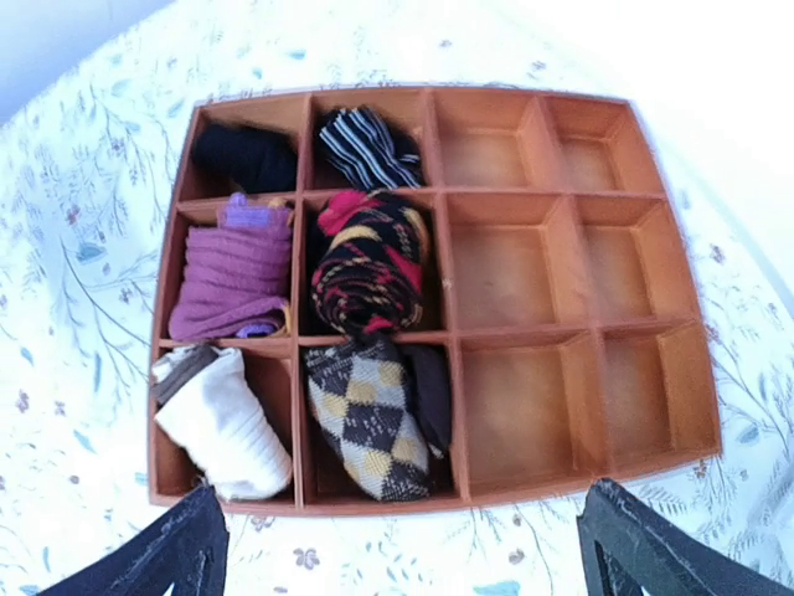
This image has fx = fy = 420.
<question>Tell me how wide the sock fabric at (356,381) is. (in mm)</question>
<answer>About 45 mm.</answer>
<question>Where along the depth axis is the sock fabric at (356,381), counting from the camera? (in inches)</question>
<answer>About 7.8 in.</answer>
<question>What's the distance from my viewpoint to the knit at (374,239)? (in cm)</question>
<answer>About 21.1 cm.</answer>
